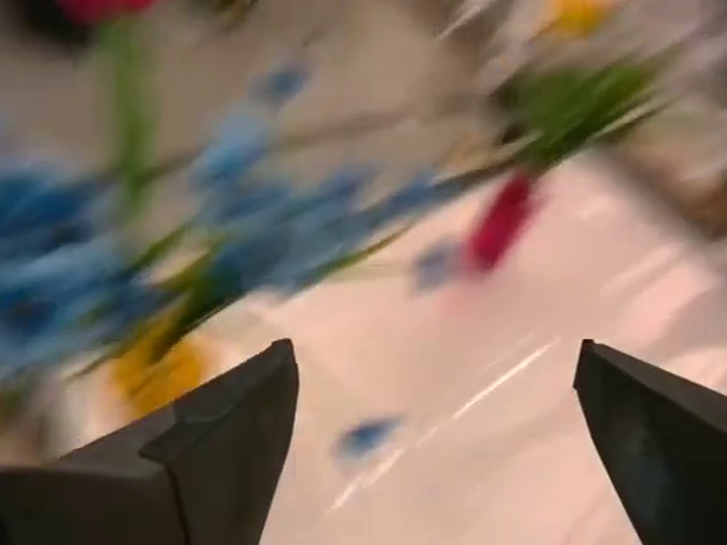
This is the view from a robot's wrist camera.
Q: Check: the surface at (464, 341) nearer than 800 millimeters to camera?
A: Yes.
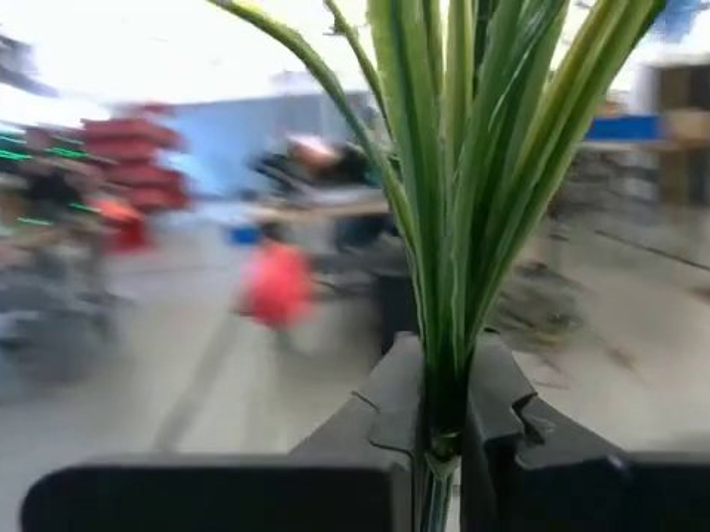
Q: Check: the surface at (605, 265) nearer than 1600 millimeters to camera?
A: No.
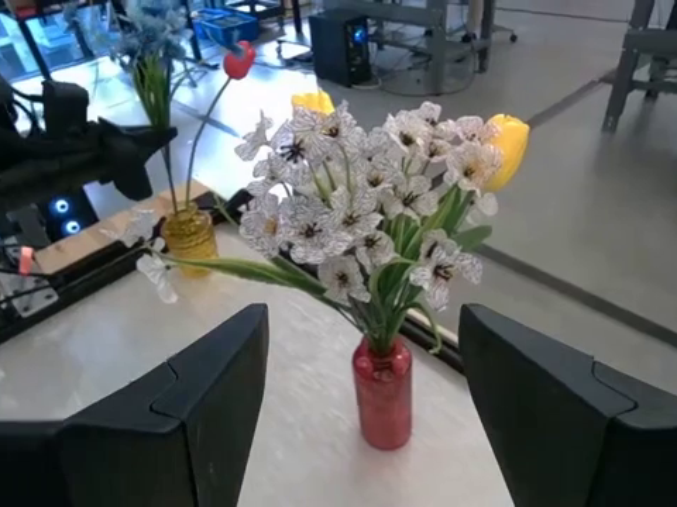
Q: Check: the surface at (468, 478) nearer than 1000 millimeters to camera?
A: Yes.
